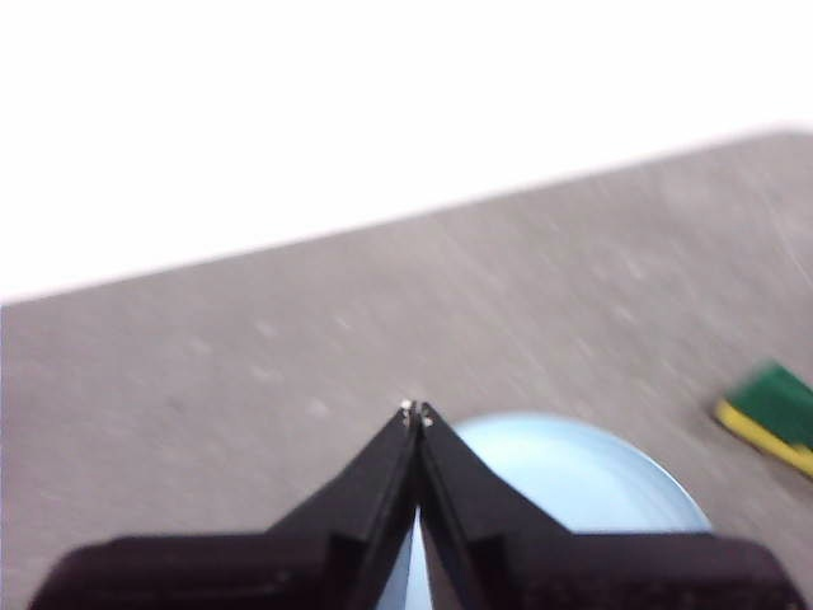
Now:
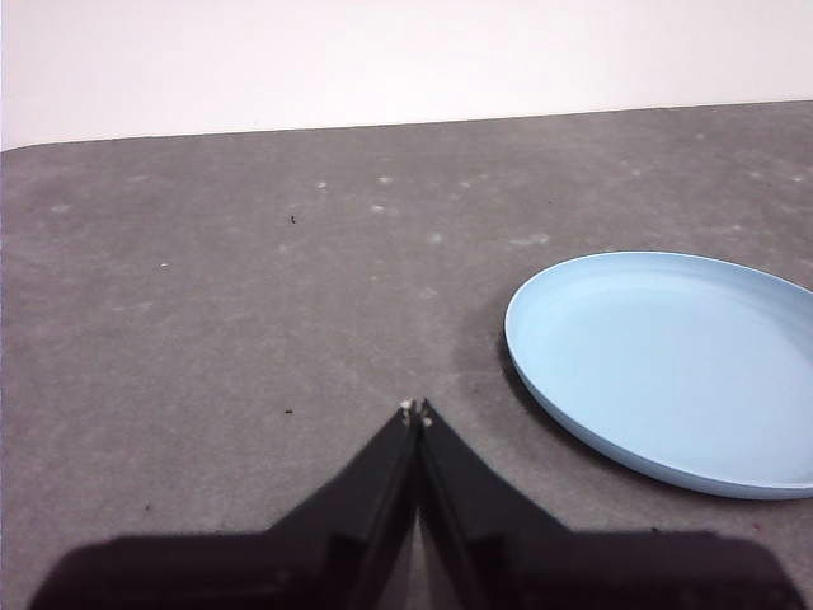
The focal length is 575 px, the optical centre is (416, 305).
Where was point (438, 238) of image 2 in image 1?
[314, 404]
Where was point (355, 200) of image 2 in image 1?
[231, 362]
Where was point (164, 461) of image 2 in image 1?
out of view
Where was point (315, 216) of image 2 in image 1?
[192, 393]
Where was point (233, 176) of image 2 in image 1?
[104, 346]
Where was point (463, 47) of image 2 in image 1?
[322, 168]
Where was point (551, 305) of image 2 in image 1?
hidden
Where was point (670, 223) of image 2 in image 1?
[522, 347]
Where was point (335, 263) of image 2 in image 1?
[214, 459]
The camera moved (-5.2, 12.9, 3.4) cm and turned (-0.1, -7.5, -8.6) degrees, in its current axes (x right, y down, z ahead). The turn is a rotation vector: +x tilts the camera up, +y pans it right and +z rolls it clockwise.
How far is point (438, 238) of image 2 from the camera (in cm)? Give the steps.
In image 1: (314, 404)
Lens distortion: small
With the camera's turn undone = (314, 404) rotated by (0.1, 7.5, 8.6) degrees = (377, 391)
Parallax in y = 391 - 238 = 153 px
Pixels from centre = 391 - 305 = 86 px
Depth = (focal length * move down - pixels from centre * move ahead) / parallax = (575 * 12.9 - 86 * 3.4) / 153 = (7417.5 - 292.4) / 153 = 7125.1 / 153 = 46.6 cm
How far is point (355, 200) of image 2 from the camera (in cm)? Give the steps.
In image 1: (231, 362)
Lens distortion: small
With the camera's turn undone = (231, 362) rotated by (0.1, 7.5, 8.6) degrees = (305, 337)
Parallax in y = 337 - 200 = 137 px
Pixels from centre = 337 - 305 = 32 px
Depth = (focal length * move down - pixels from centre * move ahead) / parallax = (575 * 12.9 - 32 * 3.4) / 137 = (7417.5 - 108.8) / 137 = 7308.7 / 137 = 53.3 cm
